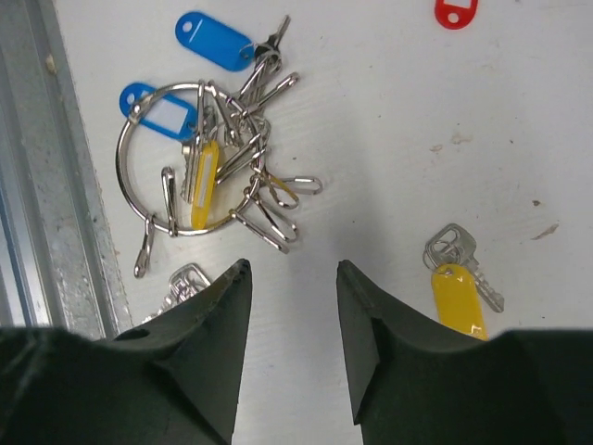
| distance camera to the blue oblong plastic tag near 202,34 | 20.1 cm |
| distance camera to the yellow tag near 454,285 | 18.3 cm |
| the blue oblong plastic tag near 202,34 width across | 2.1 cm |
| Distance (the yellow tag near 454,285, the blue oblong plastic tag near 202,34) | 19.3 cm |
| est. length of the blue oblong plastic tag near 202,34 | 4.8 cm |
